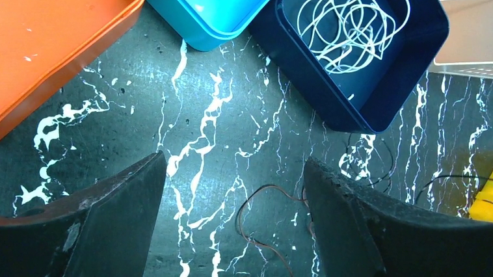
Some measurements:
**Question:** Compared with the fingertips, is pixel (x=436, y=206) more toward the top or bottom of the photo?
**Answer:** Bottom.

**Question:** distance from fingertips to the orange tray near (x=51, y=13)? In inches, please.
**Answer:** 7.5 inches.

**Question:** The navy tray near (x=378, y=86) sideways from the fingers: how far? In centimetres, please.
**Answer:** Right: 18.6 centimetres.

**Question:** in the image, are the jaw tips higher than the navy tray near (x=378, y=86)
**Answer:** No.

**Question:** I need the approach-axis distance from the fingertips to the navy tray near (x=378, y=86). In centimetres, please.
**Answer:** 18.7 centimetres.

